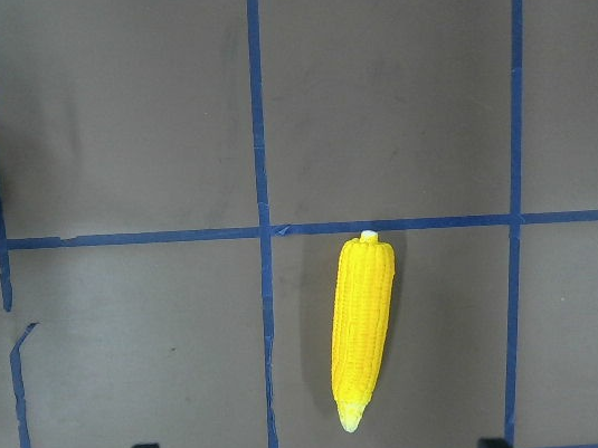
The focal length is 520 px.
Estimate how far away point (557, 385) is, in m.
0.518
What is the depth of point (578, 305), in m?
0.506
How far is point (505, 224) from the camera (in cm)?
49.2
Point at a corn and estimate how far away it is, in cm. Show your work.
Location: (364, 333)
Edge pixels: (349, 431), (370, 231)
Apparent size = √((370 - 349)² + (431 - 231)²) = 201 px
Physical size ≈ 19.1 cm
Distance = focal length × physical size / apparent size = 520 × 19.1 / 201 = 49.4 cm
